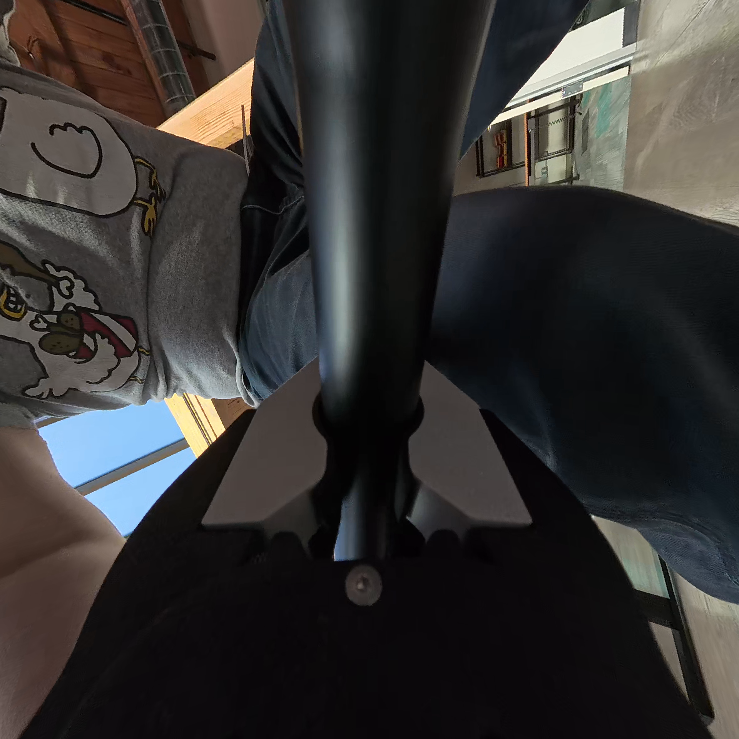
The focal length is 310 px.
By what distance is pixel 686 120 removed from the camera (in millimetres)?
1062

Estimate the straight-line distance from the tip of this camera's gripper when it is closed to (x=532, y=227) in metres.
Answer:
0.114

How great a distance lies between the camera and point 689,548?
0.431ft

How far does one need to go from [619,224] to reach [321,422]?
0.552 ft

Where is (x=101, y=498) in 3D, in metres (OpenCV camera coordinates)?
(-2.966, 1.422, 3.425)

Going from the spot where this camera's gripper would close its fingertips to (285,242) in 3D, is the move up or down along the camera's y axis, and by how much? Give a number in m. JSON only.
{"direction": "up", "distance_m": 0.110}

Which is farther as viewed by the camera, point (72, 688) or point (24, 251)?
point (24, 251)

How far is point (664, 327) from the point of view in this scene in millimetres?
128

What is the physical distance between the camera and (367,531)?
0.332 ft

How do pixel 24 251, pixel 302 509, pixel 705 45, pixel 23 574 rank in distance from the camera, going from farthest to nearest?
pixel 705 45, pixel 24 251, pixel 23 574, pixel 302 509

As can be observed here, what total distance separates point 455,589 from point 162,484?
4.651 meters

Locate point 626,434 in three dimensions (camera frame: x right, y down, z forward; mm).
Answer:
(110, 28, 133)

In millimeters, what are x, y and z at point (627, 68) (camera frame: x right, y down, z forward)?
(1528, -1784, 1836)

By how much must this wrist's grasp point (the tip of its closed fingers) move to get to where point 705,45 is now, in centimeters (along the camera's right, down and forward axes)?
(101.5, -96.3, 78.3)

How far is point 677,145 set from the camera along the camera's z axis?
1.140 meters

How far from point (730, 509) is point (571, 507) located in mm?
97

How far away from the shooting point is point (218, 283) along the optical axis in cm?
31.9

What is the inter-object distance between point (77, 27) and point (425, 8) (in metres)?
3.738

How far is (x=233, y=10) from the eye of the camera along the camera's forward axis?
8.609ft

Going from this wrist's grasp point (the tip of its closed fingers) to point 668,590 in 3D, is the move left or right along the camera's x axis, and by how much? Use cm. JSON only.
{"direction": "right", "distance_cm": 110.9}

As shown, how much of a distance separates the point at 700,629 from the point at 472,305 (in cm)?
151.9

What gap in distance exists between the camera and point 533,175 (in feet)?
12.028

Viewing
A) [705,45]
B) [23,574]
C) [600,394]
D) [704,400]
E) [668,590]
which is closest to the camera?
[704,400]

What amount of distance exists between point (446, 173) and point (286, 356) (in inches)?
9.57

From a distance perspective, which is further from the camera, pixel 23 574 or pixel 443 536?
pixel 23 574

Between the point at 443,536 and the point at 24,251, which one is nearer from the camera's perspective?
the point at 443,536

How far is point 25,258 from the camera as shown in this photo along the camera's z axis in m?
0.265
